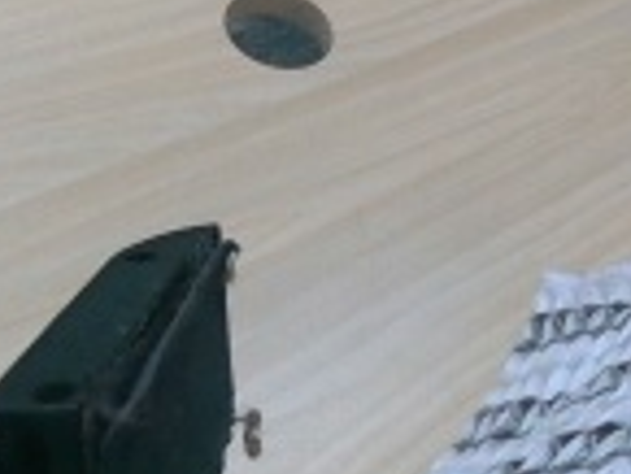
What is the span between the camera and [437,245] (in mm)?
383

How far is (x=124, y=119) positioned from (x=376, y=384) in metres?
0.145

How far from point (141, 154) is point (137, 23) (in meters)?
0.069

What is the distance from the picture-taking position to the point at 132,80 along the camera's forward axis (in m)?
0.396

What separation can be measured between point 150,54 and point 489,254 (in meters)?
0.165

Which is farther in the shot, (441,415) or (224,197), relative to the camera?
(224,197)

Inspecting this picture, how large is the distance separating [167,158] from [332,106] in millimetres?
77

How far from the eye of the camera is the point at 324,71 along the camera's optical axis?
1.382ft

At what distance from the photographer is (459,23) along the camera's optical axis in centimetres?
45.6

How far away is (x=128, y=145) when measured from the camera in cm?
37.8

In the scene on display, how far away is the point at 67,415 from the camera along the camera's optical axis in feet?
0.215

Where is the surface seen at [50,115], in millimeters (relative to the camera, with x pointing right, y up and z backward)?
(-100, 47, -378)

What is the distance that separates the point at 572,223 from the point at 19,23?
0.245 metres

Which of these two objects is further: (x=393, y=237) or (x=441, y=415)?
(x=393, y=237)

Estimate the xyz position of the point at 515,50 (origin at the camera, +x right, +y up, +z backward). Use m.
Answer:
(0.099, 0.092, -0.454)

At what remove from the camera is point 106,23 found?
40.9 cm

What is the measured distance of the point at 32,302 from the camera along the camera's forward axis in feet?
1.100

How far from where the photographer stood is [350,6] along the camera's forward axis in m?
0.446

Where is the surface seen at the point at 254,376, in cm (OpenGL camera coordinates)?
(-2.0, -4.9, -33.7)

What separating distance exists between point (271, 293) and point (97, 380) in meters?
0.287

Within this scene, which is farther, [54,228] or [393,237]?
[393,237]
